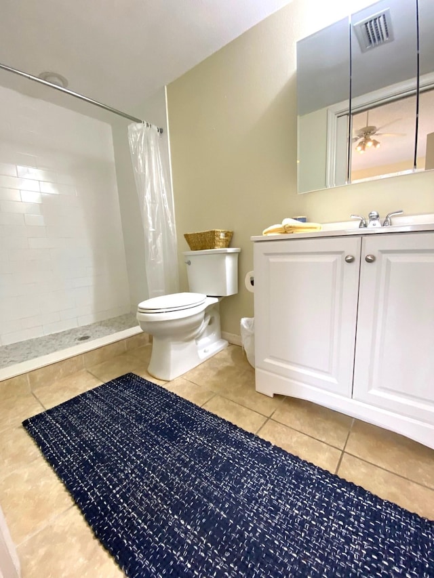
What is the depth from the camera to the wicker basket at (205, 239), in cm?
164.2
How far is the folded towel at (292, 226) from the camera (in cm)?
106.1
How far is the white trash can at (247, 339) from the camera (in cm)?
142.8
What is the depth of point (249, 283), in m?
1.372
